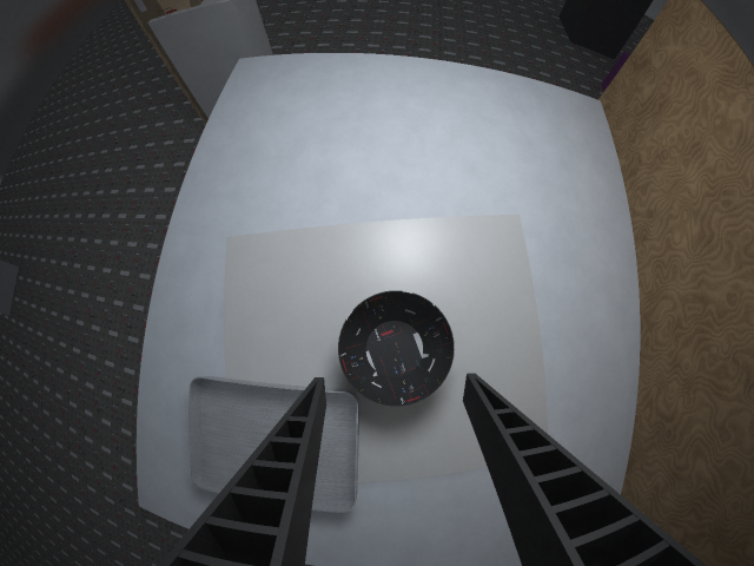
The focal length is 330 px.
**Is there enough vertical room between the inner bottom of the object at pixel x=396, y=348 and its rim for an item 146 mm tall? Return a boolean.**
False

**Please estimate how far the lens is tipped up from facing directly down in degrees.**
Approx. 13 deg.

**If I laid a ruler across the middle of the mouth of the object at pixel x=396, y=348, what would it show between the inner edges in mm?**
Approx. 160 mm.

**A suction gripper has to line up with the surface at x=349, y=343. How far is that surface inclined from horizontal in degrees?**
Approx. 63 deg.

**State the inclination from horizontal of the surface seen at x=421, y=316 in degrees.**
Approx. 57 deg.

